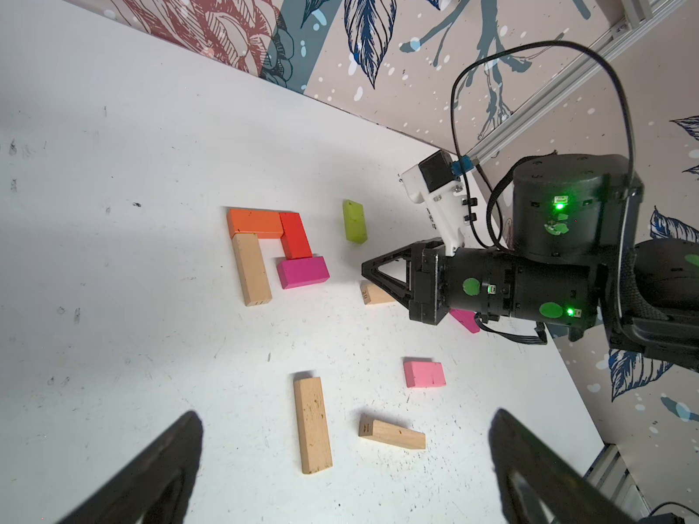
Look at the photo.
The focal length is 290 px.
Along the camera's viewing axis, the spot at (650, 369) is 59.5 cm out.
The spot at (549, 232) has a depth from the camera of 20.7 cm.
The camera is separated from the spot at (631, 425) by 62.1 cm.
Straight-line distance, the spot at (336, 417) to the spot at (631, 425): 68.8 cm.
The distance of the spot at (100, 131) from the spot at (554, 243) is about 42.4 cm.
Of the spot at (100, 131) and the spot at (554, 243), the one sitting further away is the spot at (100, 131).
